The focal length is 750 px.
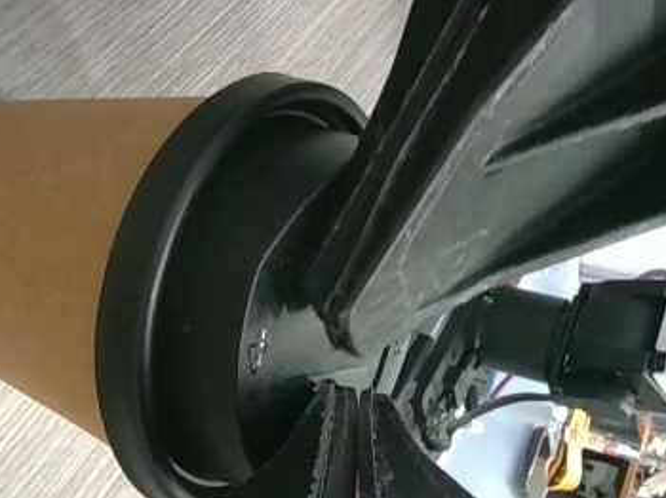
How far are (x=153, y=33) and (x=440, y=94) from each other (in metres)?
0.14

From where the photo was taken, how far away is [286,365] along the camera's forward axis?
12.8 centimetres

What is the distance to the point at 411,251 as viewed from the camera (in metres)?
0.12

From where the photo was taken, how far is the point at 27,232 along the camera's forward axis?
136 millimetres

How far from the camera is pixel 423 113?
11.4cm

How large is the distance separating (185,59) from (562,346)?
0.34m

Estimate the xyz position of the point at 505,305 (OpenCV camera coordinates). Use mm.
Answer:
(121, 40, 519)

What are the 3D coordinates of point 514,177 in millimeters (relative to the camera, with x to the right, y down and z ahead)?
(30, -12, 123)

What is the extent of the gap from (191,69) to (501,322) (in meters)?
0.33

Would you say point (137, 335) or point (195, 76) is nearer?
point (137, 335)

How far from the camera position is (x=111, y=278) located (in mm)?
118

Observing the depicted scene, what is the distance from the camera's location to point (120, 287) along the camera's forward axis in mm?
117

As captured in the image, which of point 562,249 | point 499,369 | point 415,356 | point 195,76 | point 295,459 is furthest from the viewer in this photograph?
point 499,369

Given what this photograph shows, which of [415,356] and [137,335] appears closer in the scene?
[137,335]

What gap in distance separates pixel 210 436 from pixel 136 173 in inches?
1.77

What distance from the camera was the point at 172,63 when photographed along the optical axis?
9.50 inches

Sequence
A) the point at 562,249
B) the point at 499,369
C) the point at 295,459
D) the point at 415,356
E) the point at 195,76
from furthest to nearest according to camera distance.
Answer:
the point at 499,369 → the point at 415,356 → the point at 195,76 → the point at 562,249 → the point at 295,459

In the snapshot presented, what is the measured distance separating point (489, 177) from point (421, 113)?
0.051 ft

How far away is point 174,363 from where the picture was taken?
0.12 metres

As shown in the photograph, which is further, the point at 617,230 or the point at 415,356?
the point at 415,356

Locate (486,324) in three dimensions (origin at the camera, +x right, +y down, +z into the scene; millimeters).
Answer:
(107, 53, 517)

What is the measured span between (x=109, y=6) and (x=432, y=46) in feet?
0.43

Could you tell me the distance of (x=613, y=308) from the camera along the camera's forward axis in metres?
0.47
